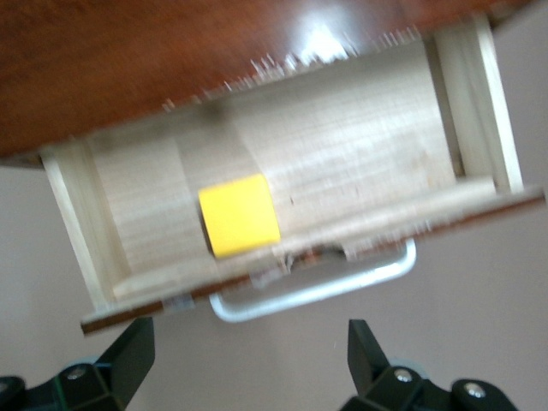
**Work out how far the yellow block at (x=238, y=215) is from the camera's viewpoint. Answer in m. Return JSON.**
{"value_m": 0.249}

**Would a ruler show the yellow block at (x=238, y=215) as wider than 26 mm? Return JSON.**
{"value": true}

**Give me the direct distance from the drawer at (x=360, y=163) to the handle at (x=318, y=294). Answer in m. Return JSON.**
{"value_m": 0.114}

